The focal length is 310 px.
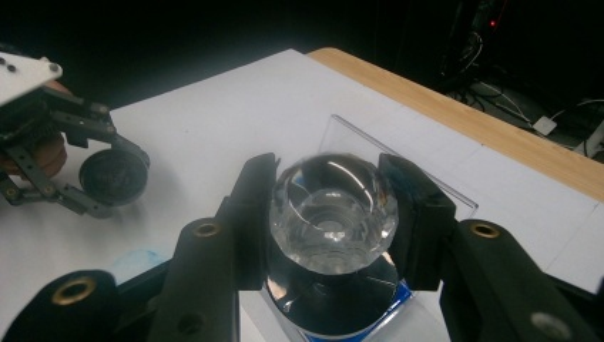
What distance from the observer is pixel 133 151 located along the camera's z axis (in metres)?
0.284

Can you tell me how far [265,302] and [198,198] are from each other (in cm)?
13.9

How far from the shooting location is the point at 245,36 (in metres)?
1.175

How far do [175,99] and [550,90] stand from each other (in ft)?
5.910

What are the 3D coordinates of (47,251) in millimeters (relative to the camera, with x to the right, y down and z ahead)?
(-237, 75, 287)

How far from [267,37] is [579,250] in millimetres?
1252

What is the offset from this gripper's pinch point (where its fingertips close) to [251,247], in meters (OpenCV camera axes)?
(-0.022, 0.011, -0.034)

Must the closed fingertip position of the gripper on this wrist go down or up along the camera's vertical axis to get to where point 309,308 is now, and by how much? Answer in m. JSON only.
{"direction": "down", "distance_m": 0.031}

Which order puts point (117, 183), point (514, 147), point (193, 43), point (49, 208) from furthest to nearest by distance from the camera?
point (193, 43) > point (514, 147) > point (49, 208) > point (117, 183)

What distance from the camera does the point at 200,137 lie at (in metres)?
0.406

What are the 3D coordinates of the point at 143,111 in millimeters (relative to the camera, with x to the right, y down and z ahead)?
(-233, -89, 456)

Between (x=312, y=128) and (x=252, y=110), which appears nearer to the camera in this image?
(x=312, y=128)

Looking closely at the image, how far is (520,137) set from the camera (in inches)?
16.19

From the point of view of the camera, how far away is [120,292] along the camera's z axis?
63 mm

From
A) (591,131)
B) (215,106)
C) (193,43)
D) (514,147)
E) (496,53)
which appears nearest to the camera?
(514,147)

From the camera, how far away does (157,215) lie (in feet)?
1.028

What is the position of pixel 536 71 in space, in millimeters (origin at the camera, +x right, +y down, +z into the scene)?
(1215, -515, 1580)

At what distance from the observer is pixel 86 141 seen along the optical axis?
11.69 inches

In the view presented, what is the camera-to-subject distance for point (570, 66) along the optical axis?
1.398 m

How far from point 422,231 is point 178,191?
1.006 ft

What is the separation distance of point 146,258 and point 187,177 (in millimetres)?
104

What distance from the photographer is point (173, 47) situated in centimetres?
93.0

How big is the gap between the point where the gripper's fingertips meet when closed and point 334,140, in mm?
169

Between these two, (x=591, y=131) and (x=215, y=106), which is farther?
(x=591, y=131)

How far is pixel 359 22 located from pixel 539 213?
1.330 meters

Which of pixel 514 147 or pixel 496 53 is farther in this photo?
pixel 496 53

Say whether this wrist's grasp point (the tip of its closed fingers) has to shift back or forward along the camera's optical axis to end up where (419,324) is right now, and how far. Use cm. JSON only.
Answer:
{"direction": "forward", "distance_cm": 11.5}
